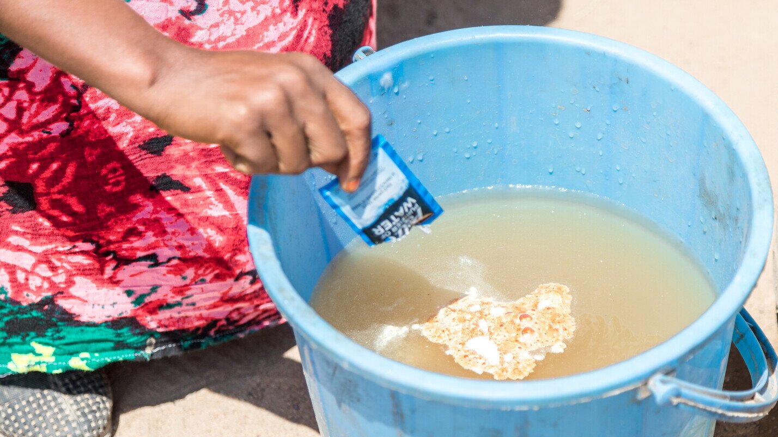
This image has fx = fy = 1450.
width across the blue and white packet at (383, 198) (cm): 7.5
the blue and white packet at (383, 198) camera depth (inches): 35.1
